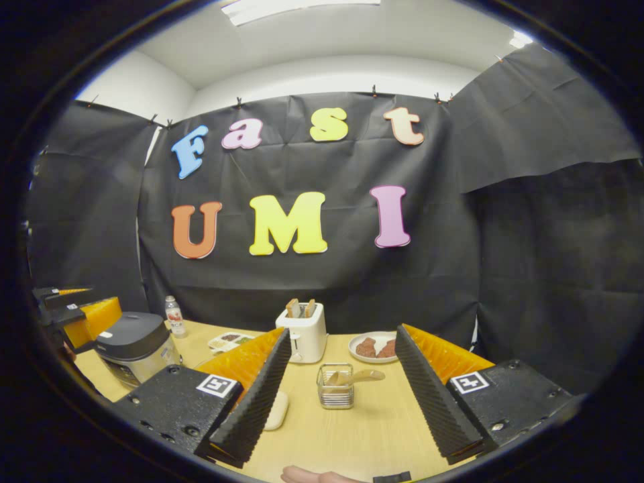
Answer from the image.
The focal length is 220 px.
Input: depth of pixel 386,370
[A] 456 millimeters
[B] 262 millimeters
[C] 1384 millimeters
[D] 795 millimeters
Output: A
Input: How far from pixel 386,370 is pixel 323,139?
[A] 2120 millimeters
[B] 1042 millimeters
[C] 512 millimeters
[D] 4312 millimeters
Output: B
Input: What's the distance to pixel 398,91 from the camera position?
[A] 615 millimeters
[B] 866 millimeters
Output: B
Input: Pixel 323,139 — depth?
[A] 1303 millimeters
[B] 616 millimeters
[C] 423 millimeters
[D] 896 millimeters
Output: D
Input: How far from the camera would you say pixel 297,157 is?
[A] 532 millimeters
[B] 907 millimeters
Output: B
